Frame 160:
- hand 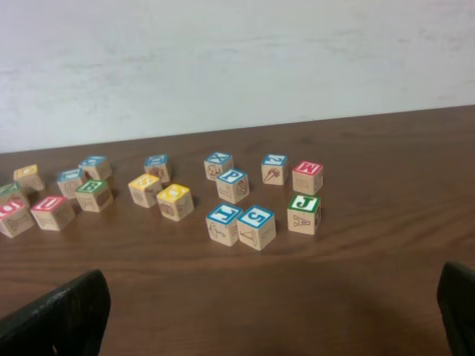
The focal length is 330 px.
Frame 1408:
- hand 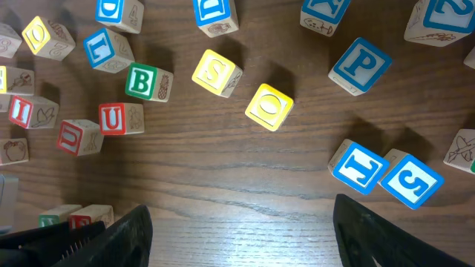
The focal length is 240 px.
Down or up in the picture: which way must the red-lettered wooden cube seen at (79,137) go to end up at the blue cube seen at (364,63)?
up
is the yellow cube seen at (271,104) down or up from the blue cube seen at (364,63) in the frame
down
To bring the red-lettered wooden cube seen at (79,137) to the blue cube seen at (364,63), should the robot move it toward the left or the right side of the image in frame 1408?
right
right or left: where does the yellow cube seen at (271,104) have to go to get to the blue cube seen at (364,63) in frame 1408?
right
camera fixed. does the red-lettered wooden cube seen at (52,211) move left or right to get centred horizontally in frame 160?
right
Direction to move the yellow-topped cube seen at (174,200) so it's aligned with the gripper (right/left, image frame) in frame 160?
right
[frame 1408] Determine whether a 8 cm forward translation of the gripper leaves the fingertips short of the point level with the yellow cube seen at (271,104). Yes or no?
Yes.
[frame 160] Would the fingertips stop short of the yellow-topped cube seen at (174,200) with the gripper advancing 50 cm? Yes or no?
No.
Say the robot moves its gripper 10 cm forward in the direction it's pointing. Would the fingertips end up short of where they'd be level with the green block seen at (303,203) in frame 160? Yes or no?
Yes.
